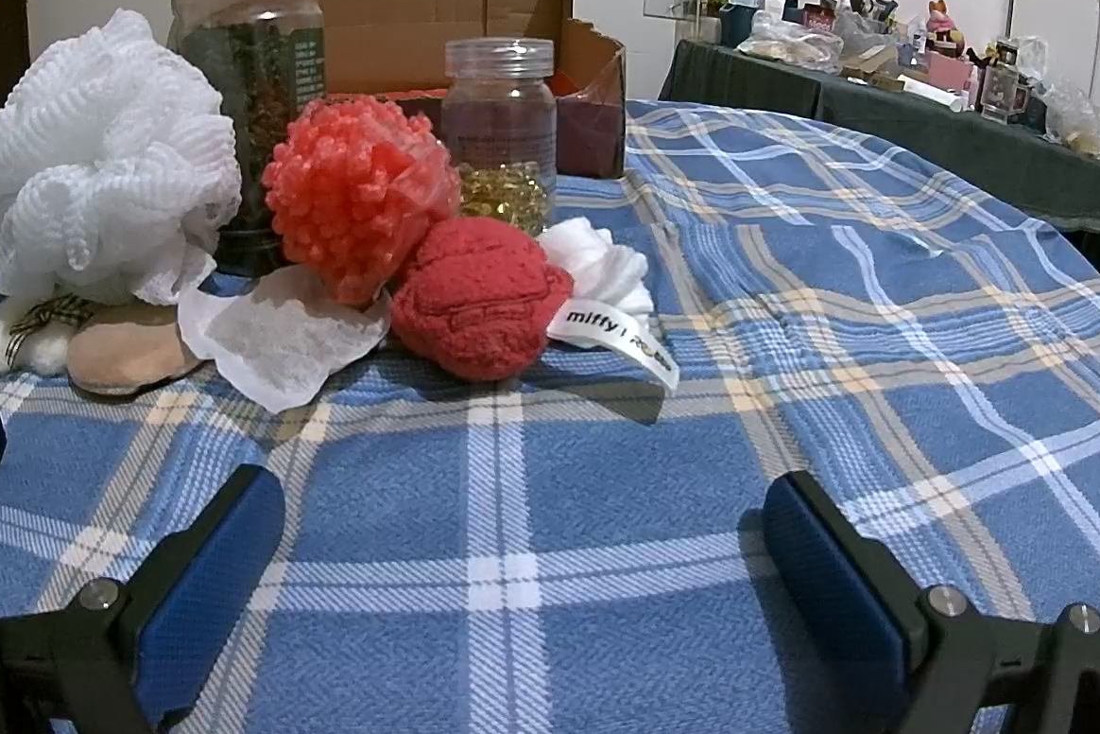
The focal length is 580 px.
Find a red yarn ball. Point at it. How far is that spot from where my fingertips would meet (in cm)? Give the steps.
Where the fingertips would meet: pixel (528, 470), depth: about 12.9 cm
Red yarn ball: pixel (356, 181), depth: about 12.9 cm
Ahead = object depth - fingertip depth = 12.9 - 12.9 = 0.0 cm
Right of the fingertips: about -4.0 cm
Down from the fingertips: about -6.7 cm
Distance = sqrt(ahead^2 + right^2 + down^2) = sqrt(0.0^2 + (-4.0)^2 + (-6.7)^2) = 7.8 cm
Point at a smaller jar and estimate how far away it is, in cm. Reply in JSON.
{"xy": [498, 104], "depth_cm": 19.7}
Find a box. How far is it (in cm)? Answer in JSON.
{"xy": [392, 9], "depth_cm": 47.6}
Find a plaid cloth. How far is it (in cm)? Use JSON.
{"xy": [519, 641], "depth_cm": 8.4}
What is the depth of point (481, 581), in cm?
9.5
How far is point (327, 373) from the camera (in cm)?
13.7
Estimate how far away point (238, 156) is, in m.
0.177
